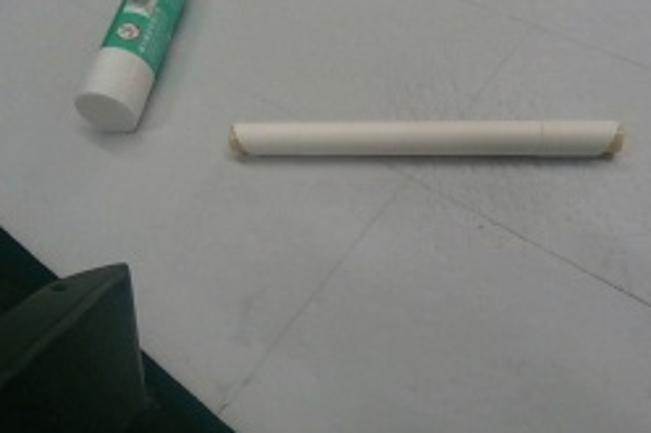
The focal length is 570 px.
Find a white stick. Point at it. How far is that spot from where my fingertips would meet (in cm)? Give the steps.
Where the fingertips would meet: pixel (408, 292), depth ≈ 11.2 cm
White stick: pixel (426, 137), depth ≈ 21.2 cm
Forward = object depth - fingertip depth = 21.2 - 11.2 = 10.0 cm
Right of the fingertips ≈ 1.5 cm
Down from the fingertips ≈ -5.0 cm
Total distance = sqrt(forward^2 + right^2 + down^2) = sqrt(10.0^2 + 1.5^2 + (-5.0)^2) = 11.3 cm
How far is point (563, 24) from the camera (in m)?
0.241
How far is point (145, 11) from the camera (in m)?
0.250
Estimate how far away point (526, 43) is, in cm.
23.8
